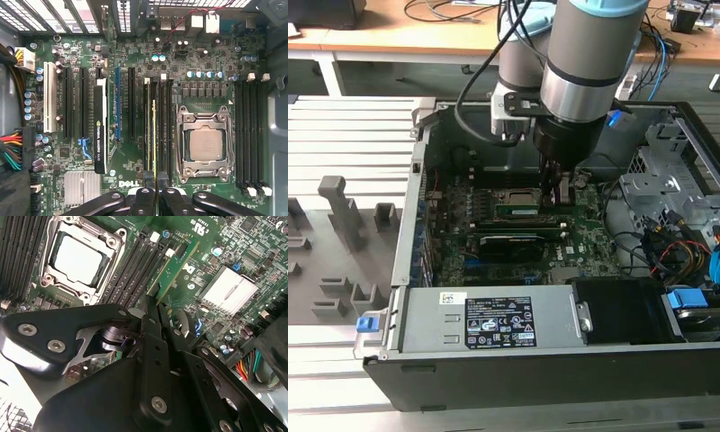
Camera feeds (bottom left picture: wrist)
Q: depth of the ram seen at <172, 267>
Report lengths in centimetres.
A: 16.7 centimetres
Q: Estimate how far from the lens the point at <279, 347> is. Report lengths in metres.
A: 0.196 metres
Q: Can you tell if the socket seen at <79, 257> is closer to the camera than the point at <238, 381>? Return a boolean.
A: false
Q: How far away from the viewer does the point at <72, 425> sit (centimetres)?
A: 5.5 centimetres
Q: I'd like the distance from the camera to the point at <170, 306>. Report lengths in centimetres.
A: 23.7 centimetres
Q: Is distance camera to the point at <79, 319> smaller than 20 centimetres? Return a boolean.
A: true
